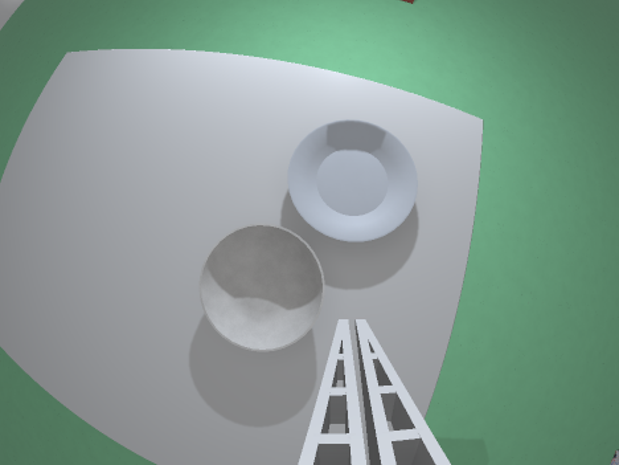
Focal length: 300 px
**the camera and the spot at (468, 281) more than 30 inches apart?**
Yep

**Depth check: which is nearer the camera, the plate @ (352, 180) or the spot at (508, 304)?**
The plate @ (352, 180)

**depth of the spot at (385, 219)
(Unit: inches) Spell it out.**
Sixteen inches

